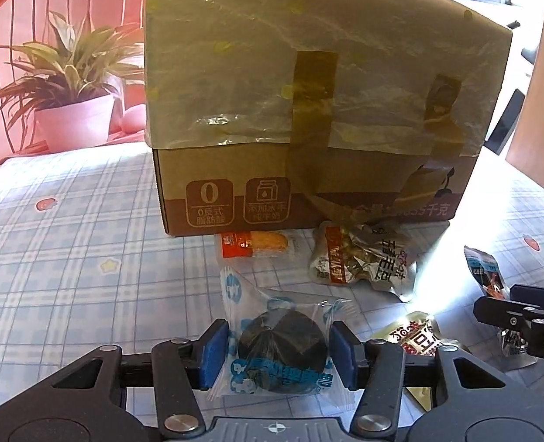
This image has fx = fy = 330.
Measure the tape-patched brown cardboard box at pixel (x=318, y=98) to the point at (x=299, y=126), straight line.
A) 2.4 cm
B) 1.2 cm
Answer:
A
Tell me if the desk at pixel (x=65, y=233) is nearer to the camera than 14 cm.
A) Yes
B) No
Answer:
B
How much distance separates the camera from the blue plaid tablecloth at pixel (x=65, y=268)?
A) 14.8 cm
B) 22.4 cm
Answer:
B
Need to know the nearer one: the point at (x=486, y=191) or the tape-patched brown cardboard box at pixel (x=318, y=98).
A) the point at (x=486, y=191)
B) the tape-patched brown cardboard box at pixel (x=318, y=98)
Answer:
B
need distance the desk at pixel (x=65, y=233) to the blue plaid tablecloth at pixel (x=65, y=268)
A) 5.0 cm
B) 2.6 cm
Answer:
A
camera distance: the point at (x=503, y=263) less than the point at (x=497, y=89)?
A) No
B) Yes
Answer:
A
